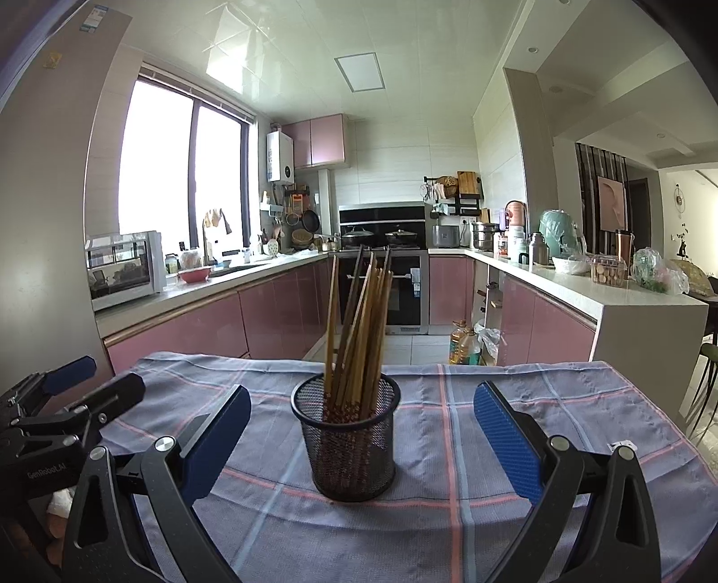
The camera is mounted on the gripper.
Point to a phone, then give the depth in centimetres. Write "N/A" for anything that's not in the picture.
N/A
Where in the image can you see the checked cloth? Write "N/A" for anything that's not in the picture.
454,422
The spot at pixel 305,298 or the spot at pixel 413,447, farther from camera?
spot at pixel 305,298
